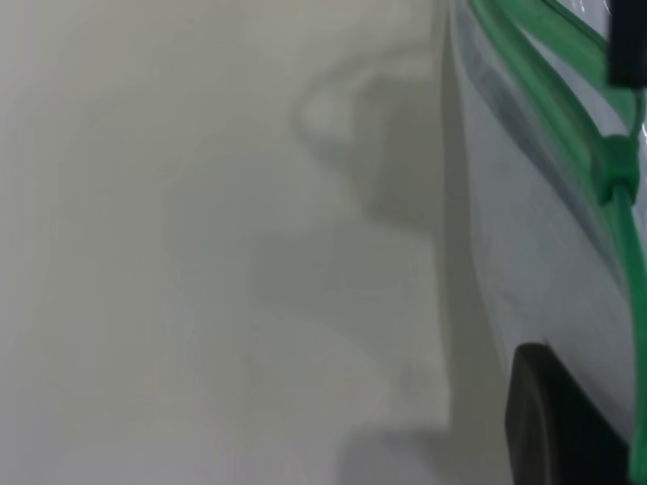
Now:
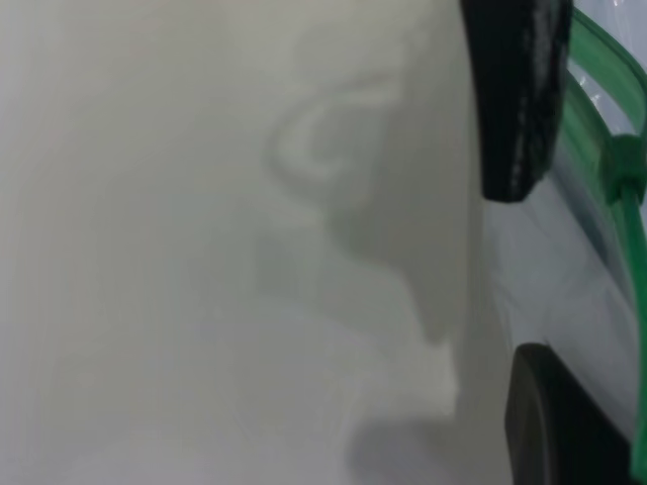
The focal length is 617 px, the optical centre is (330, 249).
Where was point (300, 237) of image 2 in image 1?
[311, 199]
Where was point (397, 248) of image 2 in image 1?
[406, 211]
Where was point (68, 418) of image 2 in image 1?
[77, 368]
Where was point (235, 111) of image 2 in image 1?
[250, 75]
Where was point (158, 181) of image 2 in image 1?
[172, 141]
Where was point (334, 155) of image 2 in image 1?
[346, 120]
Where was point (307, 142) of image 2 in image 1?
[321, 108]
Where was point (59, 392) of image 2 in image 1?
[69, 342]
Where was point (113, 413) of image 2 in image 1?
[122, 364]
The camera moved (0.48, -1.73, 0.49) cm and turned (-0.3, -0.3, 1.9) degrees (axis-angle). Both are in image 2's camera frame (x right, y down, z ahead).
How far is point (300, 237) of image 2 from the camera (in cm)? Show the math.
In image 1: (311, 199)
Lens distortion: small
Corrected for the turn = (311, 199) rotated by (0.3, 0.3, -1.9) degrees = (313, 196)
Disparity in y = 196 − 237 = -41 px
Pixels from centre = 196 − 249 = -53 px
Depth = (focal length × move down − pixels from centre × move ahead) / disparity = (617 × (-1.73) − (-53) × 0.49) / (-41) = (-1067.41 − (-25.97)) / (-41) = -1041.44 / (-41) = 25.4 cm
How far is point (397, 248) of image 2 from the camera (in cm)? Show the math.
In image 1: (406, 211)
Lens distortion: small
Corrected for the turn = (406, 211) rotated by (0.3, 0.3, -1.9) degrees = (408, 205)
Disparity in y = 205 − 248 = -43 px
Pixels from centre = 205 − 249 = -44 px
Depth = (focal length × move down − pixels from centre × move ahead) / disparity = (617 × (-1.73) − (-44) × 0.49) / (-43) = (-1067.41 − (-21.56)) / (-43) = -1045.85 / (-43) = 24.3 cm
